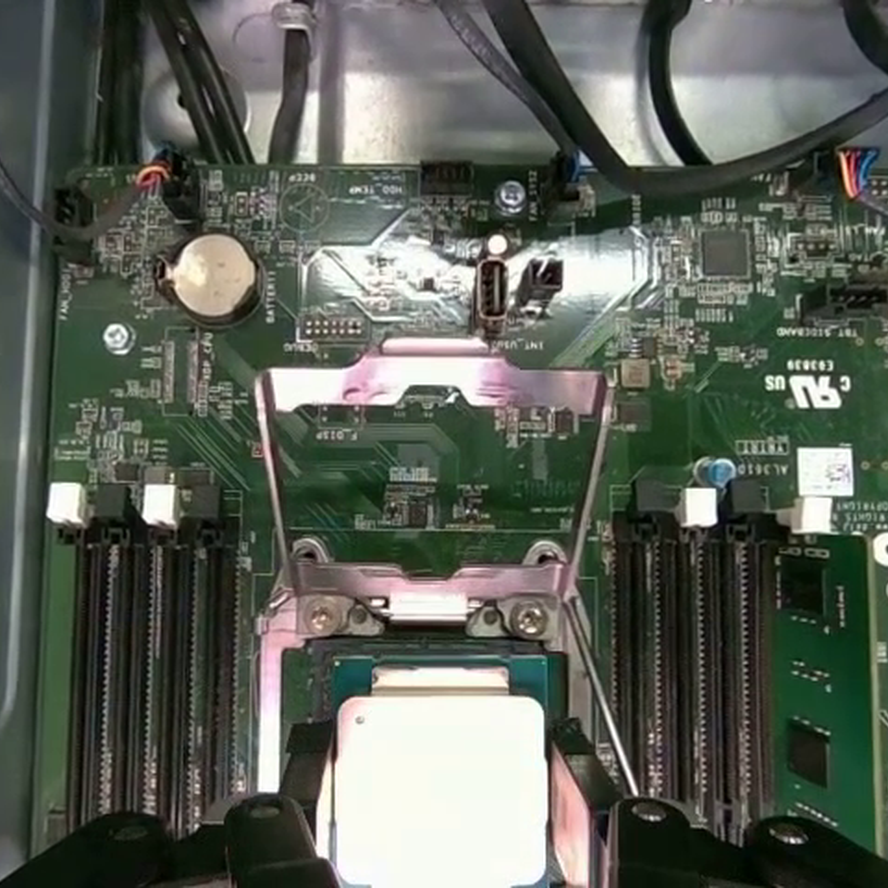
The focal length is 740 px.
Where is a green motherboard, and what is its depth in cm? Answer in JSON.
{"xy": [790, 343], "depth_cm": 17.5}
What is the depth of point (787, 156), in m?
0.170
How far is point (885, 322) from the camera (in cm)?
17.5
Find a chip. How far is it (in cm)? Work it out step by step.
Location: (724, 245)
Edge pixels: (702, 253), (748, 253)
Apparent span = 748 - 702 = 46 px
Actual span ~ 1.1 cm
Depth = focal length * actual span / apparent span = 740 * 1.1 / 46 = 17.7 cm
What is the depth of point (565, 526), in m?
0.172
